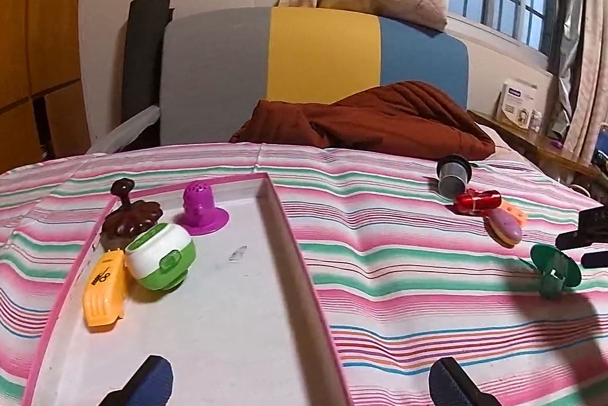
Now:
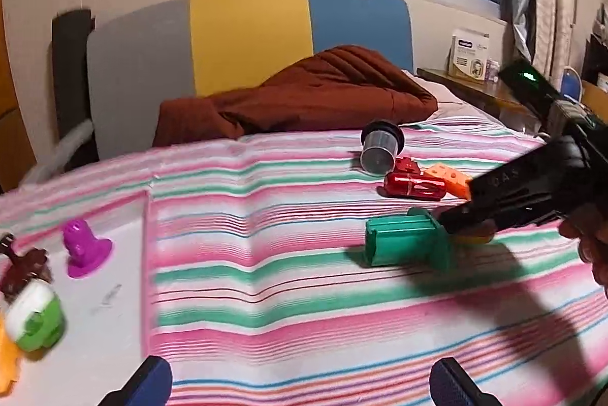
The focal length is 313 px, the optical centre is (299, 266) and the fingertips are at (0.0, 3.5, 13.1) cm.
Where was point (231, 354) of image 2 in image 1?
[363, 311]
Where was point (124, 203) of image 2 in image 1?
[238, 180]
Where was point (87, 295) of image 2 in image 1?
[206, 251]
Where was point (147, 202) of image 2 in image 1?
[267, 183]
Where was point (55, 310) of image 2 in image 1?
[190, 254]
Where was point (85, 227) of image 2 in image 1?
[209, 190]
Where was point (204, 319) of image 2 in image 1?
[338, 283]
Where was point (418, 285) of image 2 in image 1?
[492, 283]
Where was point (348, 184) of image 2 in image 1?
[428, 202]
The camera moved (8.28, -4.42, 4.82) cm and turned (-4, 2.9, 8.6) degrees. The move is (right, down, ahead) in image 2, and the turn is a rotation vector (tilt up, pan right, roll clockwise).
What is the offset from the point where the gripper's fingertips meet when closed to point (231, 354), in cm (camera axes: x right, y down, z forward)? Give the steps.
Match in image 1: (363, 311)
Lens distortion: small
With the camera's turn undone = (363, 311) rotated by (4, -2.9, -8.6) degrees = (351, 280)
Disparity in x = 351 − 231 = 120 px
Pixels from centre = 351 − 299 = 52 px
Depth = (focal length × move right − pixels from centre × move ahead) ÷ disparity = (313 × 8.28 − 52 × 4.82) ÷ 120 = (2591.64 − 250.64) ÷ 120 = 2341 ÷ 120 = 19.5 cm
Right of the camera ≈ -4.5 cm
Down from the camera ≈ 5.8 cm
Offset = (right, down, depth) − fingertips = (-4.5, 5.8, 19.5) − (0.0, 3.5, 13.1) = (-4.5, 2.3, 6.4) cm
Between the fingers? no
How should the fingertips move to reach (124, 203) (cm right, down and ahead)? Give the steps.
Match in image 1: (238, 180)
Lens distortion: too large to triangulate
Estimated depth ≈ 28.3 cm
Right of the camera ≈ -18.2 cm
Down from the camera ≈ -6.5 cm
Offset = (right, down, depth) − fingertips = (-18.2, -6.5, 28.3) − (0.0, 3.5, 13.1) = (-18.2, -10.0, 15.2) cm
Between the fingers? no
